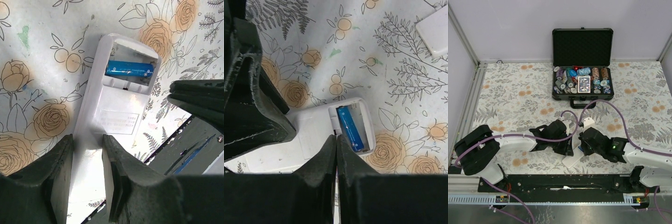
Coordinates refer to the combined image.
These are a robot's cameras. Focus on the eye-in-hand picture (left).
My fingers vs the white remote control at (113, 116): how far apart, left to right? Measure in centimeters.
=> Approximately 1.8 centimeters to the right.
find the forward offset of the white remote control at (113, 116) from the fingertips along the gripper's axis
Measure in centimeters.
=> It's 1.2 centimeters.
